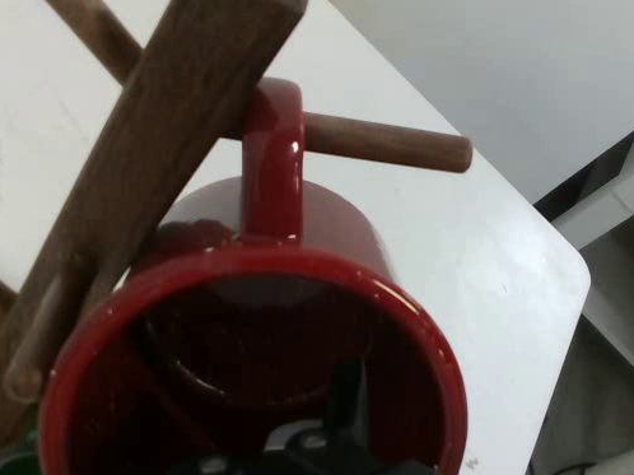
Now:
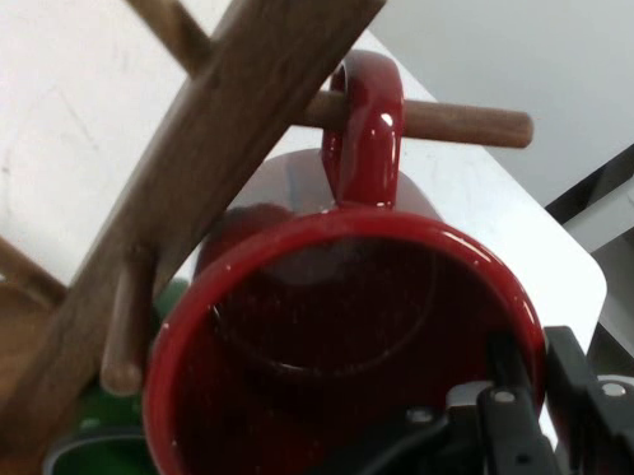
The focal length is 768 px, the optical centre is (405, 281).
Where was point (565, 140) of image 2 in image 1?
[553, 138]
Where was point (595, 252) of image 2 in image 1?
[583, 249]
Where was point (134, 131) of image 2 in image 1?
hidden
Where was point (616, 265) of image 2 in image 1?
[604, 262]
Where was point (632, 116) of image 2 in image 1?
[618, 114]
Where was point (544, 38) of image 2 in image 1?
[530, 37]
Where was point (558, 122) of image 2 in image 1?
[545, 120]
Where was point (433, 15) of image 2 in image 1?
[421, 14]
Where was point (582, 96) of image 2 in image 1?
[569, 93]
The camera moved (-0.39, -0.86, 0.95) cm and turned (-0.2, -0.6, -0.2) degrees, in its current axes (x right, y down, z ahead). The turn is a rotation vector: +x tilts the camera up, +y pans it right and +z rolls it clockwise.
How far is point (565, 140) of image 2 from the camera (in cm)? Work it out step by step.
Match in image 1: (553, 138)
Lens distortion: small
Corrected for the turn = (553, 138) rotated by (0.2, 0.6, 0.2) degrees = (562, 135)
Disparity in y = 135 − 140 = -5 px, too small to triangulate
Depth by eye ≈ 113.6 cm
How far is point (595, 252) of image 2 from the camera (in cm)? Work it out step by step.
Match in image 1: (583, 249)
Lens distortion: small
Corrected for the turn = (583, 249) rotated by (0.2, 0.6, 0.2) degrees = (592, 247)
Disparity in y = 247 − 252 = -5 px, too small to triangulate
Depth by eye ≈ 139.7 cm
